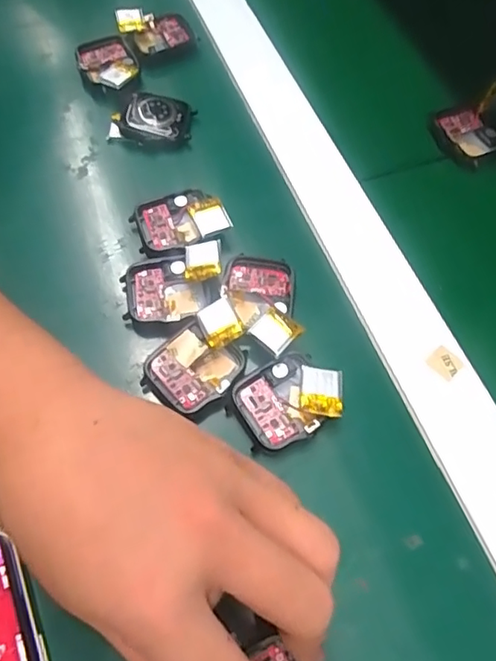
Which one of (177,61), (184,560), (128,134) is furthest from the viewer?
(177,61)

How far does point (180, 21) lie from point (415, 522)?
343 millimetres

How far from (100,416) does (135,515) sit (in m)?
0.043

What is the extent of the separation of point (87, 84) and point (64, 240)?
12.4 cm

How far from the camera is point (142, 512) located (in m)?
0.180

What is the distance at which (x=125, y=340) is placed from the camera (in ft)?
0.908

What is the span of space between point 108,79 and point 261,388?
0.222m

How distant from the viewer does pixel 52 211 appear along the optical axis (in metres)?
0.302

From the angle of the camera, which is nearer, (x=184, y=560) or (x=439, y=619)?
(x=184, y=560)

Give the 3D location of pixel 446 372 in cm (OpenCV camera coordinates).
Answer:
(9.8, 1.9, 28.0)

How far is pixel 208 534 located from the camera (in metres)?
0.176

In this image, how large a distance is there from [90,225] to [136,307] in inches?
2.47

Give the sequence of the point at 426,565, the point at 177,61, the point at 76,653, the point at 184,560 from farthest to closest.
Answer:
the point at 177,61 > the point at 426,565 > the point at 76,653 > the point at 184,560

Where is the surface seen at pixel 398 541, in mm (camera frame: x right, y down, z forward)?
(63, 88, 248)

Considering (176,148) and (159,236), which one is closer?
(159,236)

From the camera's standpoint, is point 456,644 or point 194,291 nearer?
point 456,644

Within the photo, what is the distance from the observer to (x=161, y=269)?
284 millimetres

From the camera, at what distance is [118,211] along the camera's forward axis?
0.999 feet

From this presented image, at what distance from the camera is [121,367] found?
26.9 centimetres

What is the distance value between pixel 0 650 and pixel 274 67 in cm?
57.8

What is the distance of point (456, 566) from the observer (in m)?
0.246

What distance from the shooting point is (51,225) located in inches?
11.75

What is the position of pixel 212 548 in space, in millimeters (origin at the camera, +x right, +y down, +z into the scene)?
(-12, 65, 174)
